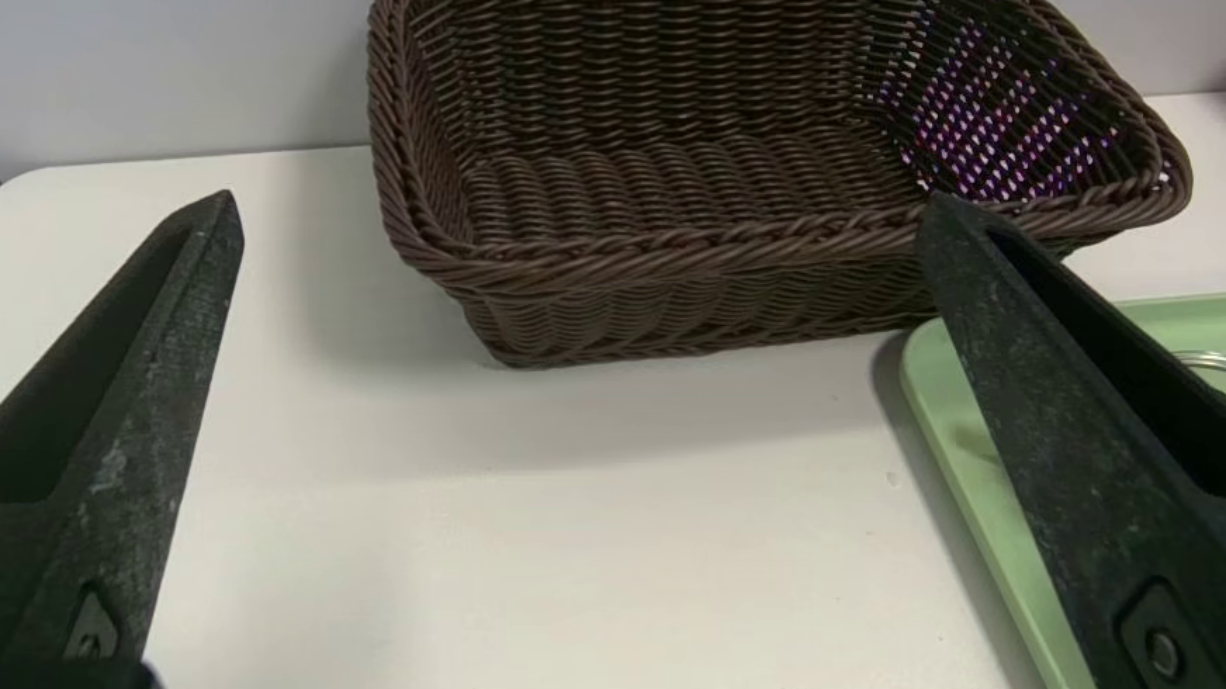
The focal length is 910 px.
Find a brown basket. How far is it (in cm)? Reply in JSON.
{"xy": [730, 250], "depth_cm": 30.0}
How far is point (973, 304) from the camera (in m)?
0.106
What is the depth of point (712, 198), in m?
0.453
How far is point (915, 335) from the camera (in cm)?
37.8
